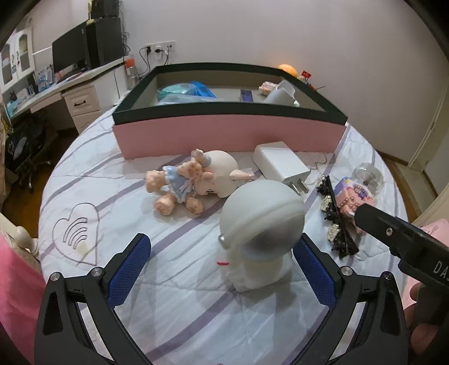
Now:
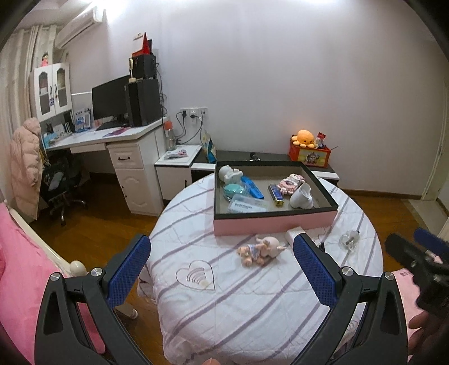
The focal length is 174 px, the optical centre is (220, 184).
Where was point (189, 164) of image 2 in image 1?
hidden
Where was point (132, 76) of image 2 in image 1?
[90, 18]
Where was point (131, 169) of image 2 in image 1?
[88, 113]
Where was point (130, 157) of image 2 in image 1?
[86, 100]
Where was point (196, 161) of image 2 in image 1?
hidden
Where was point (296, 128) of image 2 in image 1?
[277, 63]
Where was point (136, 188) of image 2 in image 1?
hidden
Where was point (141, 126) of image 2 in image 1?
[99, 66]
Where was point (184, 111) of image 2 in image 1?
[148, 46]
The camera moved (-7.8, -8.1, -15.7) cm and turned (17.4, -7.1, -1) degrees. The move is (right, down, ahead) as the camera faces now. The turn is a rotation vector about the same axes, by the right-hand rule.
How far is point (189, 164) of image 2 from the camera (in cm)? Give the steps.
Same point in image 1: hidden, so can't triangulate
Depth by eye ≈ 125.7 cm
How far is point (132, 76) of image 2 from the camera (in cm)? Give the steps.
Same point in image 1: (90, 18)
Lens distortion: too large to triangulate
Depth by eye ≈ 100.2 cm
